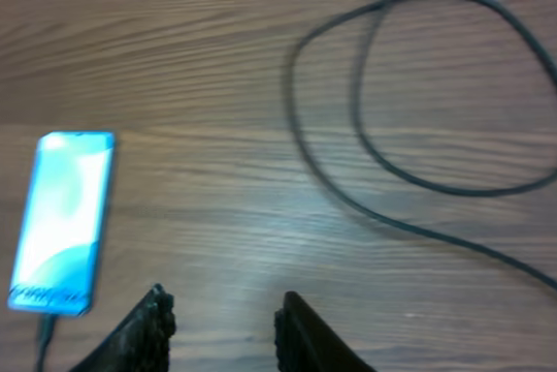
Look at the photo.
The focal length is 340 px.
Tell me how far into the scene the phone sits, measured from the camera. About 276 millimetres
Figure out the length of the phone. About 157 millimetres
